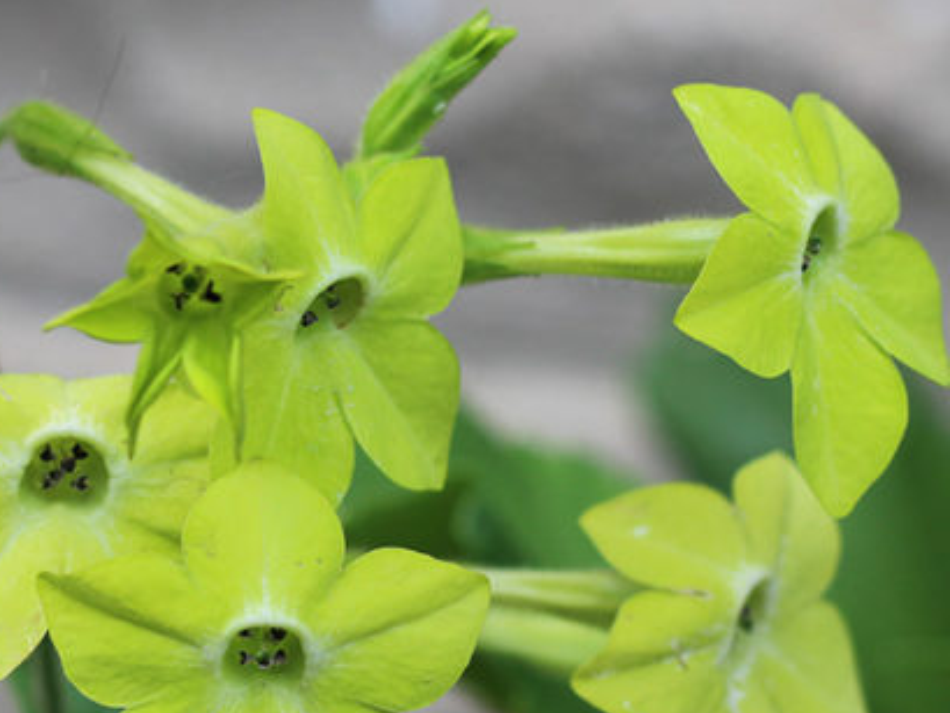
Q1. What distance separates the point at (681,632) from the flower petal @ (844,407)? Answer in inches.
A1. About 1.2 inches apart.

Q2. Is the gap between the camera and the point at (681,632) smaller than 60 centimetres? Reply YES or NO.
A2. YES

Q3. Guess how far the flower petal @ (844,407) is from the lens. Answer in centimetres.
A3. That's 24.6 centimetres.

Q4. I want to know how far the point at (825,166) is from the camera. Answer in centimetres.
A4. I'd say 25.2 centimetres.

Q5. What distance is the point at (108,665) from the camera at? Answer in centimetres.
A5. Roughly 22.9 centimetres from the viewpoint.

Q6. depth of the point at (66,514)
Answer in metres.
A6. Roughly 0.240 metres.

